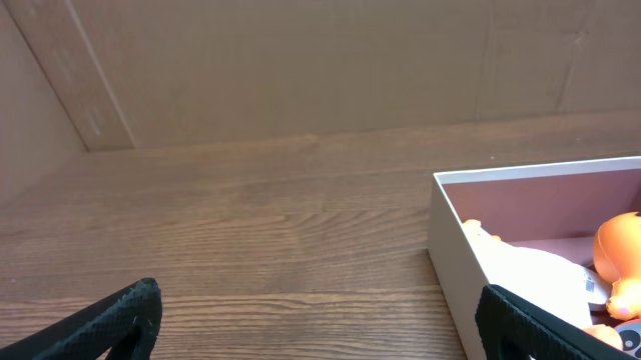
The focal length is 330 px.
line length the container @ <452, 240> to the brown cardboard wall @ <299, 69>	0.398 metres
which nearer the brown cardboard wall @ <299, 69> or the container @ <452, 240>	The container
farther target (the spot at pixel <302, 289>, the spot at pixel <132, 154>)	The spot at pixel <132, 154>
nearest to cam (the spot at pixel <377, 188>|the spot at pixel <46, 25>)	The spot at pixel <377, 188>
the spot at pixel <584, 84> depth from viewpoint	0.547 metres
